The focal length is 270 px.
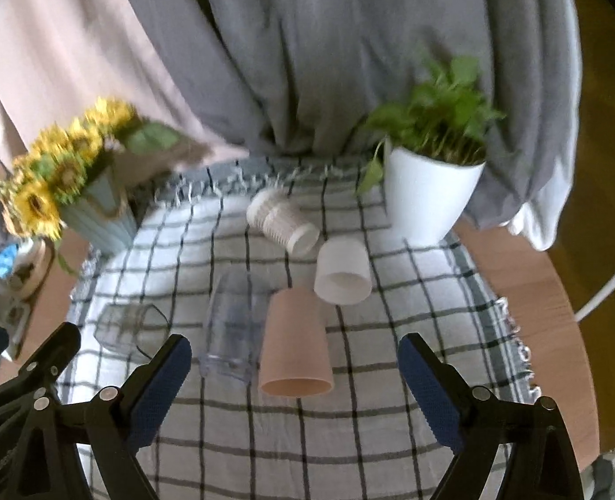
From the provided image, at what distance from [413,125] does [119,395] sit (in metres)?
0.32

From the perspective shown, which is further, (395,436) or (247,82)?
(247,82)

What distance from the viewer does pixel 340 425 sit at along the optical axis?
0.799 ft

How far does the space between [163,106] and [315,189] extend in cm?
32.7

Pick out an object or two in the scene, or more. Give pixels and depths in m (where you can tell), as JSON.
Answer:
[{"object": "white cup", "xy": [342, 271], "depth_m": 0.294}, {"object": "ribbed paper cup", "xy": [279, 221], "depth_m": 0.368}, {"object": "white potted plant", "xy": [428, 195], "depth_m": 0.310}, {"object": "checked cloth", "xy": [290, 451], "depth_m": 0.227}, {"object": "pink cup", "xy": [295, 350], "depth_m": 0.239}, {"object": "clear plastic cup", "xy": [231, 325]}]

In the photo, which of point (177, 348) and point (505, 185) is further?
point (505, 185)

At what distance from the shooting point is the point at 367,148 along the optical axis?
481mm

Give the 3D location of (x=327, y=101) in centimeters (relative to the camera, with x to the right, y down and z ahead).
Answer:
(3.2, -22.2, 36.2)

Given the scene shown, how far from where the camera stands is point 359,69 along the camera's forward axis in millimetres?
354

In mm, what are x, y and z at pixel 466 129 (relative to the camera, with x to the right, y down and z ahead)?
(170, -128, 232)

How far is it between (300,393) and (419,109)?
0.33m

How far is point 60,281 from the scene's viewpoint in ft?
1.33

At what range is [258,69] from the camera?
349 millimetres

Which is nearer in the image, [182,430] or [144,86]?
[182,430]

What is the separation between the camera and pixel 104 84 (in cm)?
30.5

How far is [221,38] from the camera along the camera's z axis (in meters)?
0.29

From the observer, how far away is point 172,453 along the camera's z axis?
22.0cm

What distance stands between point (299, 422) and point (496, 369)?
0.25m
